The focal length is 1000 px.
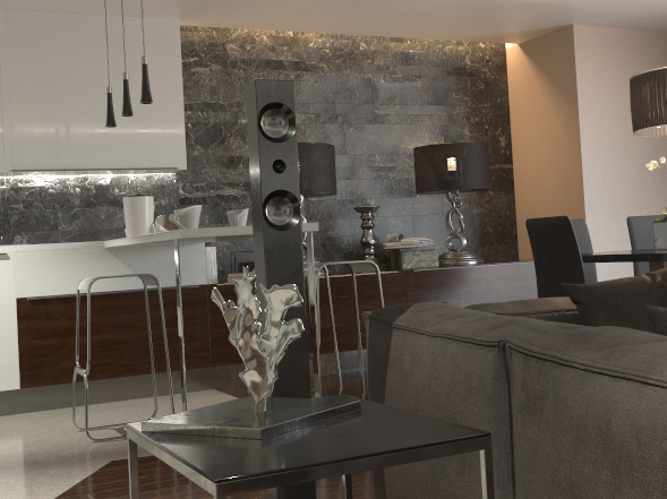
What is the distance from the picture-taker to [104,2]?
21.1 feet

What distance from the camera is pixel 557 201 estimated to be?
7.81 metres

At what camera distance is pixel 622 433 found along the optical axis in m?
1.42

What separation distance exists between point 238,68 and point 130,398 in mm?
2543

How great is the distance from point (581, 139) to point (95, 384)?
390cm

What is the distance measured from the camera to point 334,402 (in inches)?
75.8

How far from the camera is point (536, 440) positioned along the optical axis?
5.56ft

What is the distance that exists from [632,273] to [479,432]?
21.2 ft

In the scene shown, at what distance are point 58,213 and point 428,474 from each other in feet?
17.1

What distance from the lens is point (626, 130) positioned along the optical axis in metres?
7.71

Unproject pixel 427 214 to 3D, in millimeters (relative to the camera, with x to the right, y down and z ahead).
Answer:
(762, -284, 8045)

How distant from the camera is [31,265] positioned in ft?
20.4

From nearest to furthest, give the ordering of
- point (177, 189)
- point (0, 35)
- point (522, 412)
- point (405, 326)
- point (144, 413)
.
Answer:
point (522, 412)
point (405, 326)
point (144, 413)
point (0, 35)
point (177, 189)

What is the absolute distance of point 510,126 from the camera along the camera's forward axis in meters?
8.37

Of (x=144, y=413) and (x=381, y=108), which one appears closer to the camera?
(x=144, y=413)

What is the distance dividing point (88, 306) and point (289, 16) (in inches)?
111

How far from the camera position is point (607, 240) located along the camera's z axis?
7.58m

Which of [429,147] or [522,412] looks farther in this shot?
[429,147]

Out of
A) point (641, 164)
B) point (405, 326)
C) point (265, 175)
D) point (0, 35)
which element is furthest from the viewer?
point (641, 164)

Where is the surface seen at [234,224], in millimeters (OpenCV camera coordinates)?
(-503, -132, 5259)

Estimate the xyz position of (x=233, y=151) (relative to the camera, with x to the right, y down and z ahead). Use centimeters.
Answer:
(-72, -73, 744)

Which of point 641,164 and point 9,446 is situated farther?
point 641,164

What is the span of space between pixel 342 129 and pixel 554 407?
6.25 meters
